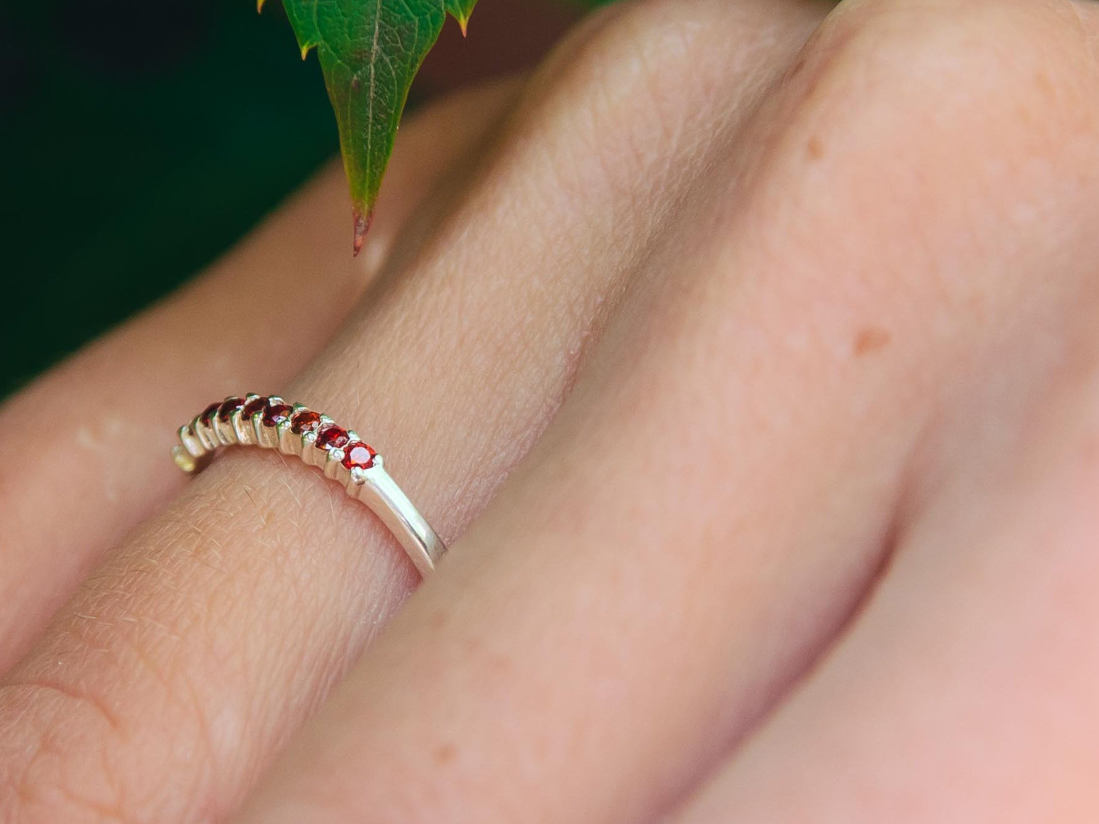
Query: Tell me if point [870, 126] is farther away than point [223, 190]. Yes or no?
Result: no
Query: What's the z-distance of the silver ring from the camera?
Result: 171 millimetres
Query: Now find how far the silver ring located at [315, 457] is from point [155, 7].
Result: 68 millimetres
Query: 300 millimetres — is point [155, 7] closer than that to the camera? Yes or no?
Result: yes
Query: What depth would a depth sensor at the camera report for point [1006, 357]?
Result: 151 millimetres
